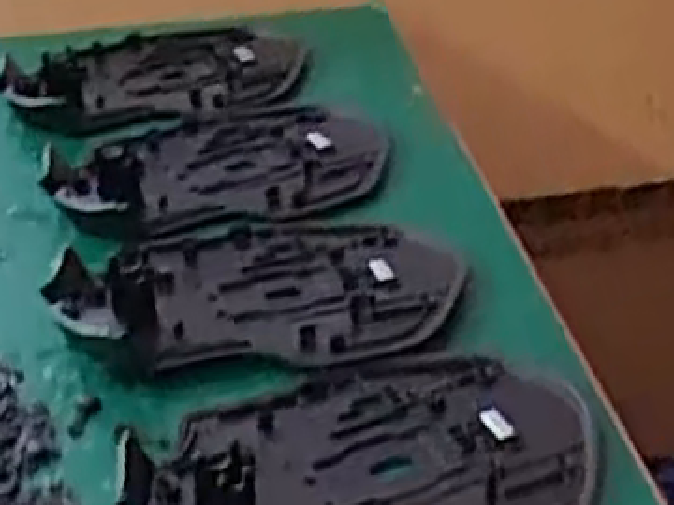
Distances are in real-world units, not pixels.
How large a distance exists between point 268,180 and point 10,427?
0.462 feet

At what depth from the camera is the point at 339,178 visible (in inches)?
17.37

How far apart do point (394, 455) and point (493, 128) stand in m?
0.32

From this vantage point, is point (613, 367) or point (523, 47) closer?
point (523, 47)

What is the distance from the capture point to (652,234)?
0.72m

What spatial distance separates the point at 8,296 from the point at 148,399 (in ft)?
0.23

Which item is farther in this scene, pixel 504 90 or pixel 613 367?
pixel 613 367

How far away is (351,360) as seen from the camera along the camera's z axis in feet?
1.16

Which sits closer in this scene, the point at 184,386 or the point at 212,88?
the point at 184,386

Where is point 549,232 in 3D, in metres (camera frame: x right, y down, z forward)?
(0.109, -0.010, 0.697)

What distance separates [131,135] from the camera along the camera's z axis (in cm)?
47.0

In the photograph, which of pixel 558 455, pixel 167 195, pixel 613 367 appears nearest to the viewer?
pixel 558 455

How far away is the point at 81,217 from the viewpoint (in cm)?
40.8

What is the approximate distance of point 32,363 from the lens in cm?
35.8

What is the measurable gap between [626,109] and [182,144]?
28.5cm

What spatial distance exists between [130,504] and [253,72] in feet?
0.82

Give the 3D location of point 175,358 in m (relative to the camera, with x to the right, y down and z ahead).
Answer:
(-0.043, 0.028, 0.351)

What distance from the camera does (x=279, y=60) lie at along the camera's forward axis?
0.51 meters

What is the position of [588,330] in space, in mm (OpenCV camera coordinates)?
(140, 44, 754)

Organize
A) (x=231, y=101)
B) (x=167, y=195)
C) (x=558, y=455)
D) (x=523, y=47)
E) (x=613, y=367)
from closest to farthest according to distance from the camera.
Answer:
1. (x=558, y=455)
2. (x=167, y=195)
3. (x=231, y=101)
4. (x=523, y=47)
5. (x=613, y=367)

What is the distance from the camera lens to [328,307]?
1.219ft

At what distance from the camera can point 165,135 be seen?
468 millimetres
